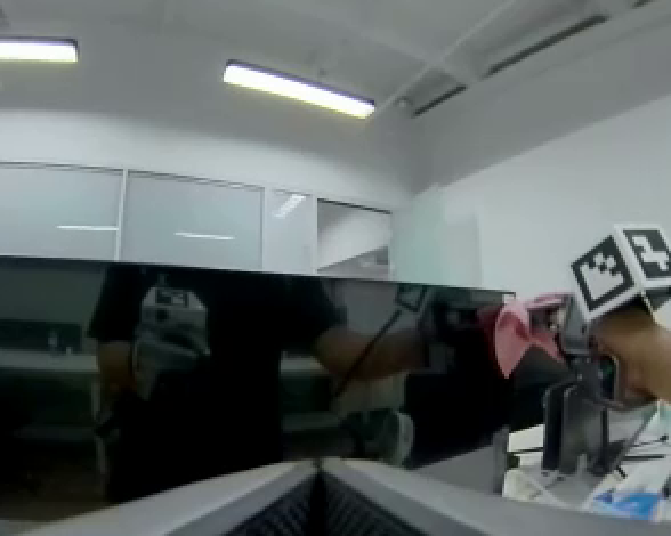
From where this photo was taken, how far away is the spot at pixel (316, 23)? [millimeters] It's roughly 2674 millimeters from the lens.
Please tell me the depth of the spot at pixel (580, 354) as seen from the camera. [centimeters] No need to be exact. Looks like 30 centimeters.
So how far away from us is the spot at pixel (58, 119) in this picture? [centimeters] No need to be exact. The depth is 218 centimeters.
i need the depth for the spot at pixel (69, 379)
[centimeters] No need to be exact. It's 19 centimeters away.
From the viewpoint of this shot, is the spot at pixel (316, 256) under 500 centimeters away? yes
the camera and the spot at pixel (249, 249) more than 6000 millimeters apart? no
